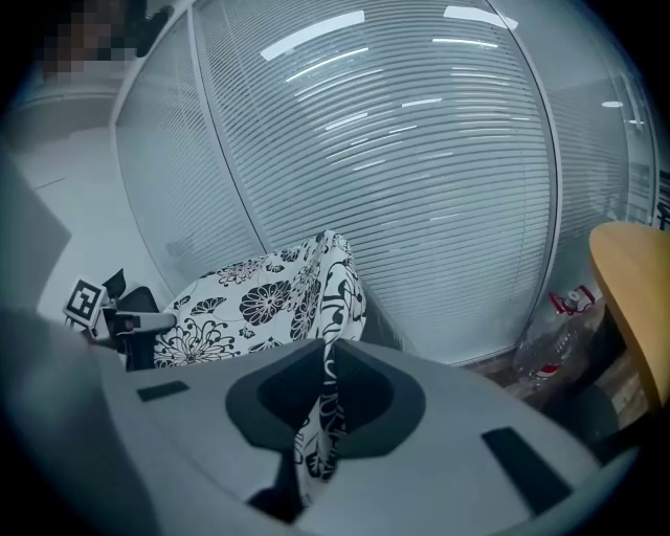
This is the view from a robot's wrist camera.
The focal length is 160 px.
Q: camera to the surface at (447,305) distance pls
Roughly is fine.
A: Roughly 0.52m
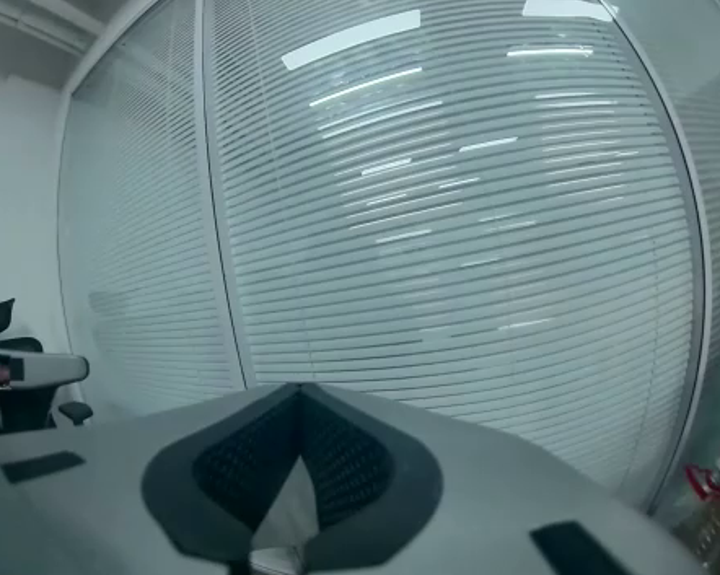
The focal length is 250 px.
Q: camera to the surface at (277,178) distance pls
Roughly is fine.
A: Roughly 0.47m
